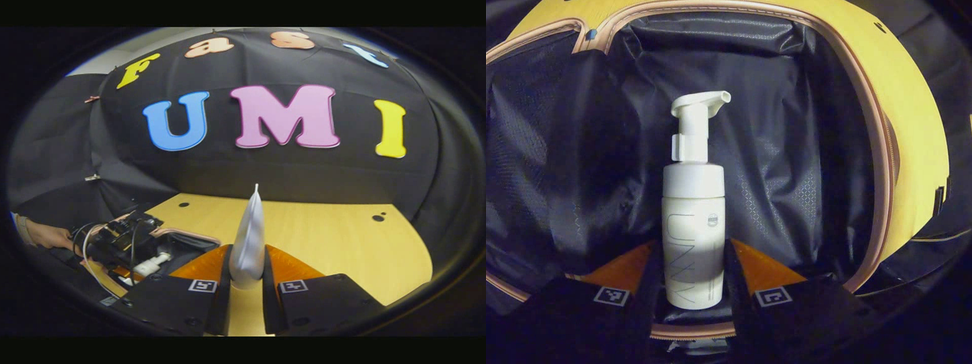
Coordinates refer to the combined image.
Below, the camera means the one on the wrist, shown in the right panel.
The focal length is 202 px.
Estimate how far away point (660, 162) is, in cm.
17.2
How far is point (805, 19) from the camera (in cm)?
13.7
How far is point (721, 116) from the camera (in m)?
0.18
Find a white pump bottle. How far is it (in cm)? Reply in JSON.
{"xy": [693, 218], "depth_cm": 10.1}
